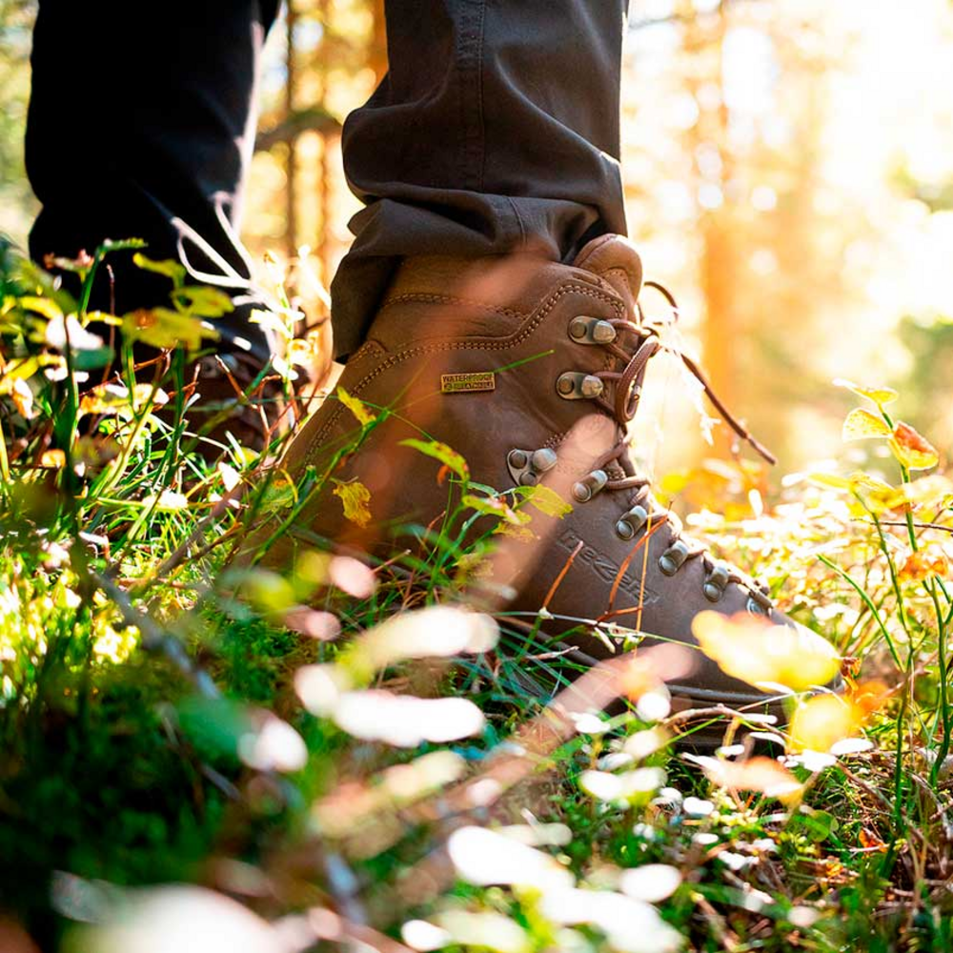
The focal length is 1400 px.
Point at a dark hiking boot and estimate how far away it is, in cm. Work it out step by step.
Position in the image: (524, 431)
Opposite edges: (381, 312), (781, 712)
Span in the image = sqrt((781 - 381)**2 + (712 - 312)**2) = 566 px
Physical span ~ 28.2 cm
Distance from the camera = focal length * physical span / span in the image = 1400 * 28.2 / 566 = 69.8 cm
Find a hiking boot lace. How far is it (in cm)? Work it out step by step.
Position in the image: (641, 484)
Opposite edges: (616, 318), (707, 598)
Span in the image = sqrt((707 - 616)**2 + (598 - 318)**2) = 294 px
Physical span ~ 15.1 cm
Distance from the camera = focal length * physical span / span in the image = 1400 * 15.1 / 294 = 71.9 cm
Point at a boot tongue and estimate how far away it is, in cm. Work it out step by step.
Position in the image: (614, 266)
Opposite edges: (592, 240), (638, 296)
Span in the image = sqrt((638 - 592)**2 + (296 - 240)**2) = 72 px
Physical span ~ 3.7 cm
Distance from the camera = focal length * physical span / span in the image = 1400 * 3.7 / 72 = 71.9 cm
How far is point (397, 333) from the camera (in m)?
0.701
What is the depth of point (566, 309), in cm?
69.6
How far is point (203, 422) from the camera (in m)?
0.848
